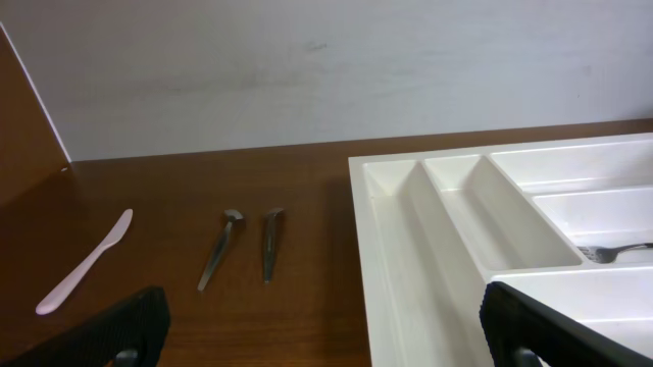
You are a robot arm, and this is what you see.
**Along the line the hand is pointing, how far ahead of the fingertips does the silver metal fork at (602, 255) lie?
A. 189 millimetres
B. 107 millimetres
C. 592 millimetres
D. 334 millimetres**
A.

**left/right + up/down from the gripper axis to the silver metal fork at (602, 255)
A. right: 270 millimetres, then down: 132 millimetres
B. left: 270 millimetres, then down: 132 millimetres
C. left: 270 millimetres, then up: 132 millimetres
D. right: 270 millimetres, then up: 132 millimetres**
A.

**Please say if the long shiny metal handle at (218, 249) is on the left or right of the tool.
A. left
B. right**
A.

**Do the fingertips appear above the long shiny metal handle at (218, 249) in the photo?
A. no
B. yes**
A.

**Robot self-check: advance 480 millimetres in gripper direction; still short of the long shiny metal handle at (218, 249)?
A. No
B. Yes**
A.

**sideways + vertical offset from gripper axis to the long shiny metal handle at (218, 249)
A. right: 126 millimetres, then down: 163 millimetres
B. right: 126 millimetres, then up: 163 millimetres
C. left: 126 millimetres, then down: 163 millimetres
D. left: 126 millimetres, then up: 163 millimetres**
C.

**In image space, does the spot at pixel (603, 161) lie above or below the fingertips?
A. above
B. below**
A.

